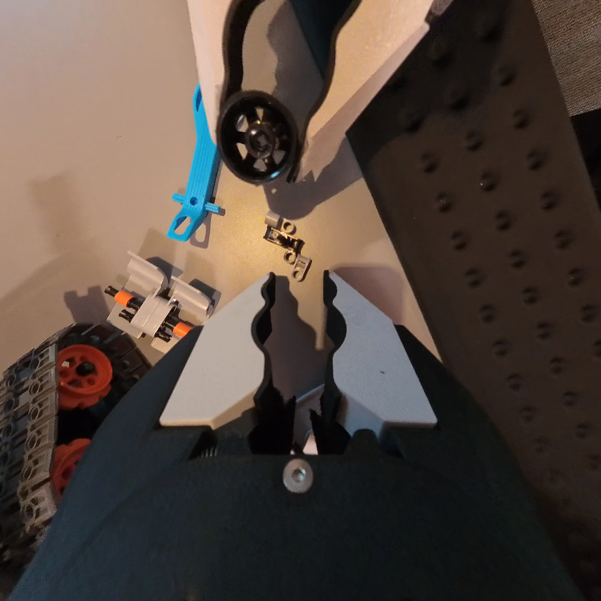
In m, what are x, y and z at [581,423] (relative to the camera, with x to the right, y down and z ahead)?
(0.159, 0.070, 0.143)

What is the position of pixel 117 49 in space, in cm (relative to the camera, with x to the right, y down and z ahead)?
(-10.4, -14.3, 14.3)

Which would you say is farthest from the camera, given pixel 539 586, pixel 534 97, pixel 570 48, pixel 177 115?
pixel 570 48

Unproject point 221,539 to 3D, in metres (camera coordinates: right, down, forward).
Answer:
(-0.013, 0.039, 0.041)

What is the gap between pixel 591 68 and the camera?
2.617ft

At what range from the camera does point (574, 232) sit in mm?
130

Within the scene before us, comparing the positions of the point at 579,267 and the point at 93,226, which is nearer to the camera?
the point at 579,267

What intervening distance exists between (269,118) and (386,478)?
12.0cm

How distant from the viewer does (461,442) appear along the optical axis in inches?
2.29

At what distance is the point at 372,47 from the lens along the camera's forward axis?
0.08m

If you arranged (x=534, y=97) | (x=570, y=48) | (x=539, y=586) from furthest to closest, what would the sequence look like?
(x=570, y=48)
(x=534, y=97)
(x=539, y=586)

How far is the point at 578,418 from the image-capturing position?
142mm

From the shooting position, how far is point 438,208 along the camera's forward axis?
5.20 inches

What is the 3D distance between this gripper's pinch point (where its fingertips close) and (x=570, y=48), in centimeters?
131.5

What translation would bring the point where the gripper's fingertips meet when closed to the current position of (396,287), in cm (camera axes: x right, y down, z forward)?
(5.9, 0.8, 0.5)

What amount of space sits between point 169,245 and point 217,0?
11.5 cm

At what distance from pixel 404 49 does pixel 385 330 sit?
89mm

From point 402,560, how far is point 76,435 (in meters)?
0.17

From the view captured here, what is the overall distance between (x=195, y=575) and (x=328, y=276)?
10.6 centimetres

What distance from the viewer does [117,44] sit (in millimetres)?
143

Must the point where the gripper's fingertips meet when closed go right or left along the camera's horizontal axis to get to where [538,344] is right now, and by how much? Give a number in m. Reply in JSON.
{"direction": "right", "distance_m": 0.131}

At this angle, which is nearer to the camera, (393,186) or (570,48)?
(393,186)

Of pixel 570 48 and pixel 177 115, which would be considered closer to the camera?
pixel 177 115

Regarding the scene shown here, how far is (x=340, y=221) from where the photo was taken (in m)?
0.15

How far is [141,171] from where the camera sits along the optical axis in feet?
0.50

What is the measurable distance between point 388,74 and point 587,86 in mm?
1299

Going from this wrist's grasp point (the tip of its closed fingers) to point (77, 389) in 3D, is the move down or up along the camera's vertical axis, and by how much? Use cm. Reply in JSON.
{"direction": "down", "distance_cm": 6.4}
